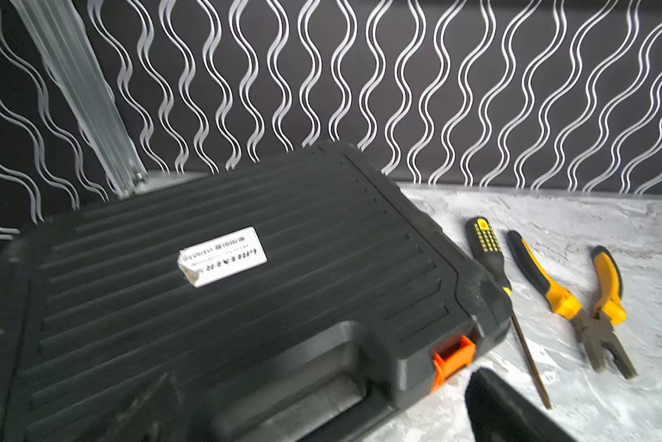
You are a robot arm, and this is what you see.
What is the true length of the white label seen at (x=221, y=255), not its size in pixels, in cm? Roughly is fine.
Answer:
6 centimeters
